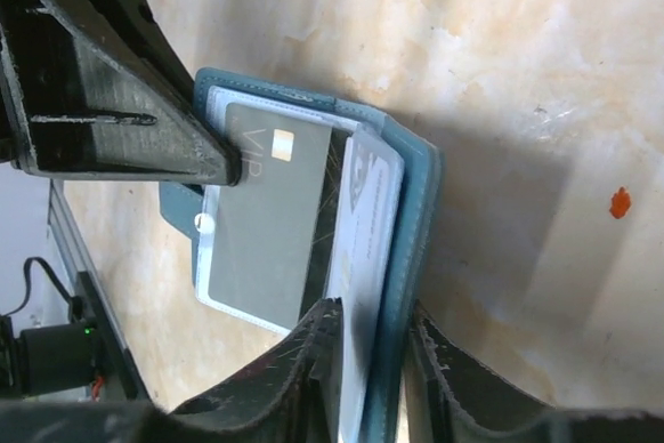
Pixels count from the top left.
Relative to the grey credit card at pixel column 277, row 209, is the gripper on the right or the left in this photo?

right

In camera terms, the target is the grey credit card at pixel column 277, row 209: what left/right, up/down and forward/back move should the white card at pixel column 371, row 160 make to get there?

3.9 centimetres left, 1.0 centimetres down and 5.8 centimetres forward

